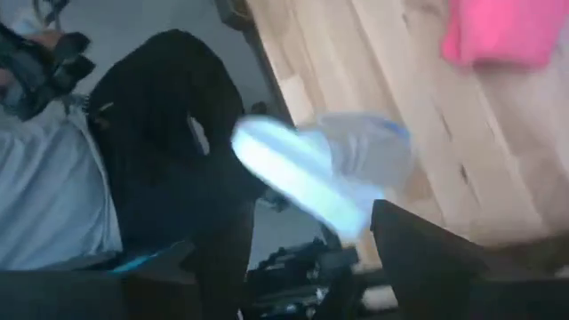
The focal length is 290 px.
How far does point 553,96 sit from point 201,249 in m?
0.37

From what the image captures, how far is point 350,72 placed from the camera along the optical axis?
37.9cm

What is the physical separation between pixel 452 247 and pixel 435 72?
321 millimetres

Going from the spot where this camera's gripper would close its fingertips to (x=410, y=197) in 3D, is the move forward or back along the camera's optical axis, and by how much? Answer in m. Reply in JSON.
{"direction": "forward", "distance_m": 0.253}

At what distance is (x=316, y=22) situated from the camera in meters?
0.39

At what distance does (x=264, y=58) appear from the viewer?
437mm

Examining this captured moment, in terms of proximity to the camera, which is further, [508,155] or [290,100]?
[290,100]

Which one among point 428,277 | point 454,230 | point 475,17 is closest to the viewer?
point 428,277

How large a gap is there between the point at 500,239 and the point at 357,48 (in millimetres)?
281

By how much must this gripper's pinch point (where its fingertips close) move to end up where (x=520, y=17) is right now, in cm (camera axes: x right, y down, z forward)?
(19.7, -14.6, 14.3)

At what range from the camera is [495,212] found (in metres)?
0.32

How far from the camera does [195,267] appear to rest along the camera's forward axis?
0.06 m

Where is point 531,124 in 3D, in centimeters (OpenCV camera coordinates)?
(25.6, -3.9, 29.8)

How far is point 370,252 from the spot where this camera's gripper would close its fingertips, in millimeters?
322

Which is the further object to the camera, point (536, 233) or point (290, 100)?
point (290, 100)

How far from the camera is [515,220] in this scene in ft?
1.03

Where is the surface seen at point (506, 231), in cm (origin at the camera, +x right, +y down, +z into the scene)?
(24.6, 7.9, 31.9)

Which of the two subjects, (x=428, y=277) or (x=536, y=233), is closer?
(x=428, y=277)

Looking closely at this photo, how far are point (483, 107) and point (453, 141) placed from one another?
47 millimetres

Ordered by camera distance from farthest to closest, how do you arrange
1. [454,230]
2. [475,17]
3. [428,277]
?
[454,230]
[475,17]
[428,277]

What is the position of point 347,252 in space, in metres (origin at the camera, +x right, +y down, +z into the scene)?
(0.086, 0.130, 0.407)

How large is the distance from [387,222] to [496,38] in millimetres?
266

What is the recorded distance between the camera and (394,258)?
3.52 inches

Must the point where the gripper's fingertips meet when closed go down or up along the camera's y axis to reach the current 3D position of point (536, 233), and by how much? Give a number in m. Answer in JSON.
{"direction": "down", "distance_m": 0.059}

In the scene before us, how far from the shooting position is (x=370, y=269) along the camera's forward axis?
1.301 feet

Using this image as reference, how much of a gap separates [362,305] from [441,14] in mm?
371

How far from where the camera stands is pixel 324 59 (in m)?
0.39
